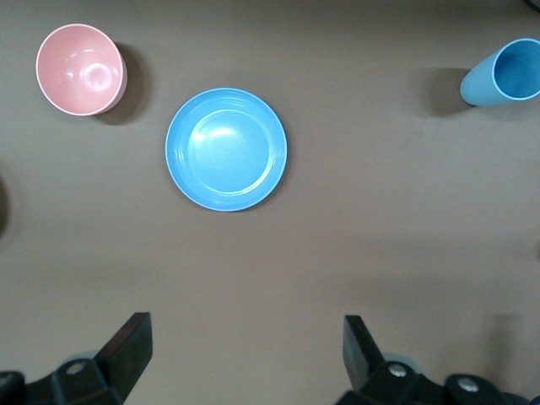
Input: Is the spot at (471, 253) out past 30 centimetres from the camera?
a. Yes
b. No
Output: a. Yes
Input: Based on this photo, what's the distance between the spot at (385, 95) and the spot at (95, 205)?
a. 53.0 centimetres
b. 31.2 centimetres
Output: a. 53.0 centimetres
Input: From the camera, how far is the spot at (72, 249)?
a. 37.9 centimetres
b. 58.4 centimetres
c. 90.0 centimetres
d. 138.6 centimetres
Output: b. 58.4 centimetres
Input: What distance separates the spot at (175, 203) from the camera?
a. 120.6 centimetres
b. 56.8 centimetres
c. 256.3 centimetres
Output: b. 56.8 centimetres
Input: Let me know the depth of the spot at (385, 95).
a. 15.2 centimetres
b. 53.4 centimetres
c. 28.5 centimetres
Output: b. 53.4 centimetres
